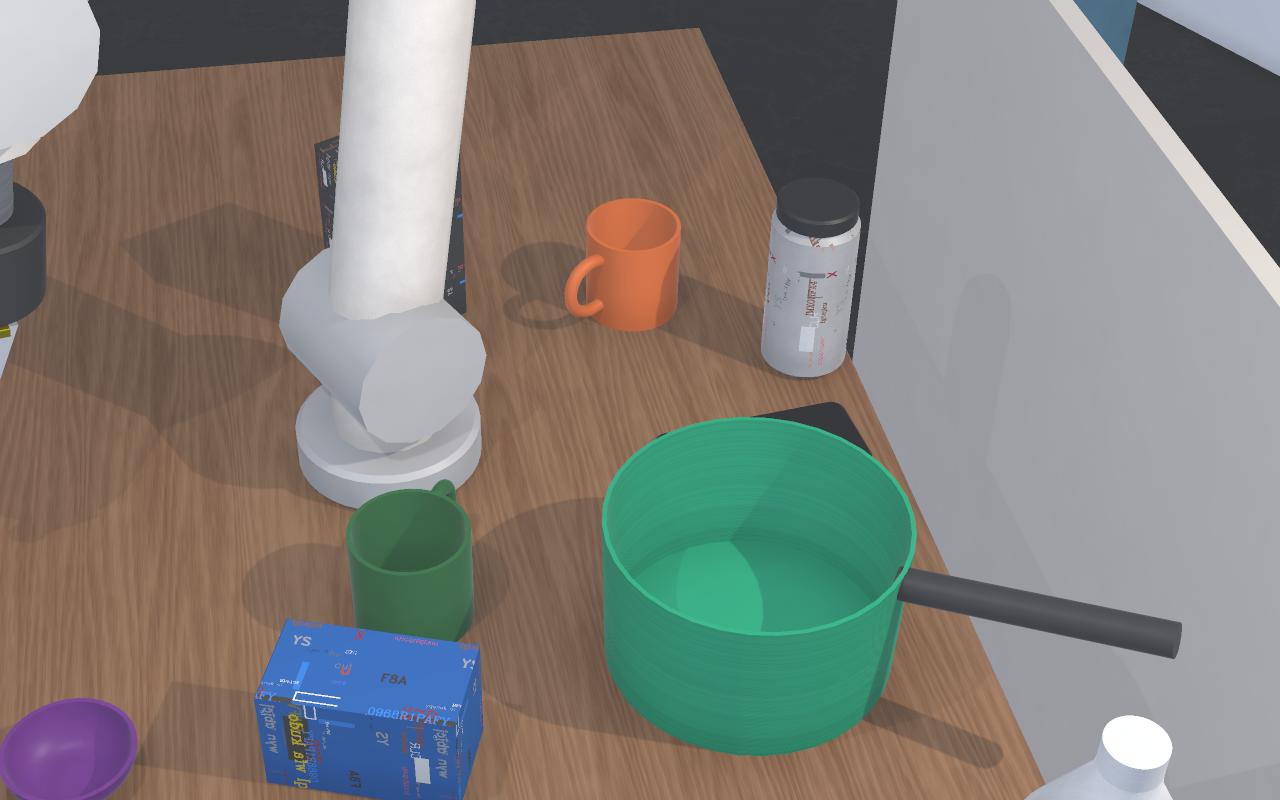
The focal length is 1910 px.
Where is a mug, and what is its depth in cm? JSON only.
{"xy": [628, 275], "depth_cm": 150.8}
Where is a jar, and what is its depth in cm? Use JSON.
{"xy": [810, 277], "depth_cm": 143.3}
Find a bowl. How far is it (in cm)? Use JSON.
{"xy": [69, 751], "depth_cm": 119.7}
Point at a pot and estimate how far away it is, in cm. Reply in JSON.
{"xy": [781, 567], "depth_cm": 133.7}
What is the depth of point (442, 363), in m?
1.324
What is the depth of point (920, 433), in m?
2.051
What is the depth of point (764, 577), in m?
1.330
